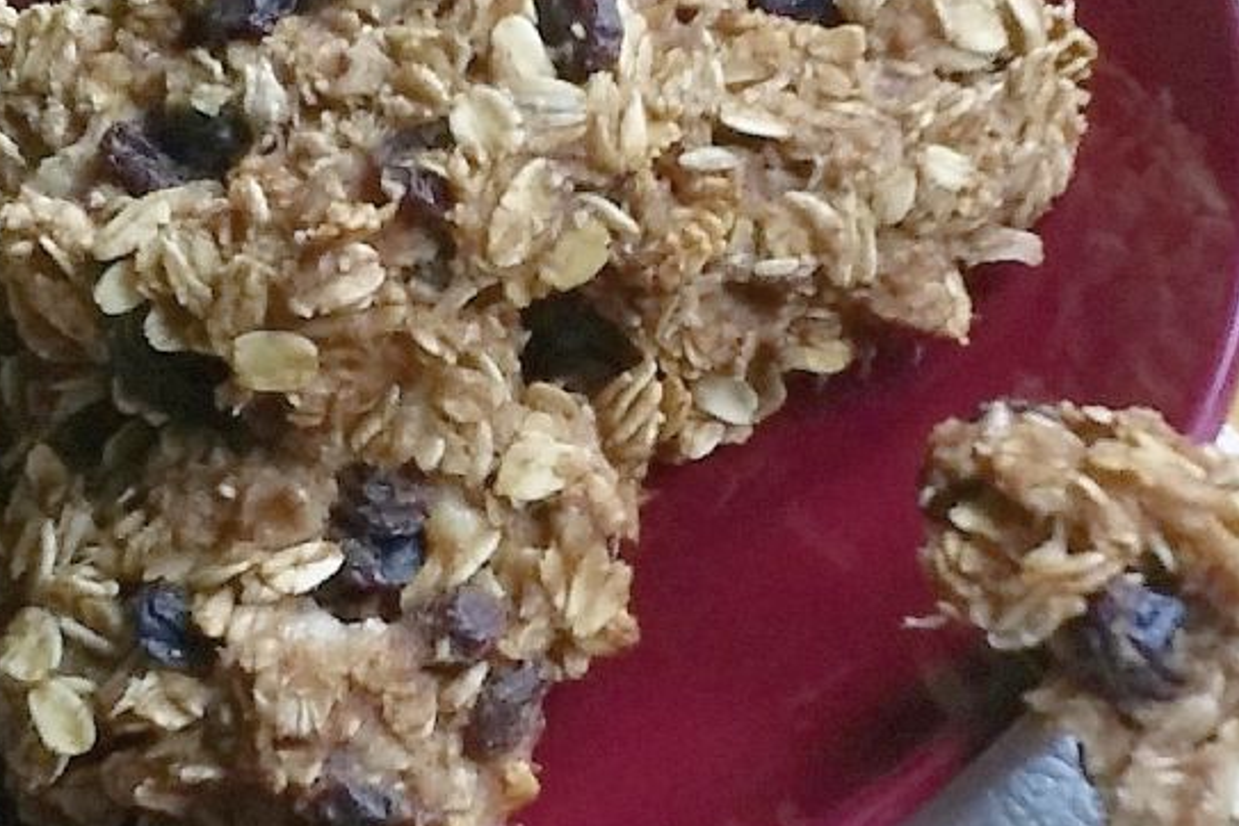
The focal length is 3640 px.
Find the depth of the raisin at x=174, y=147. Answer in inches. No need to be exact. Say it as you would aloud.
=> Fourteen inches.
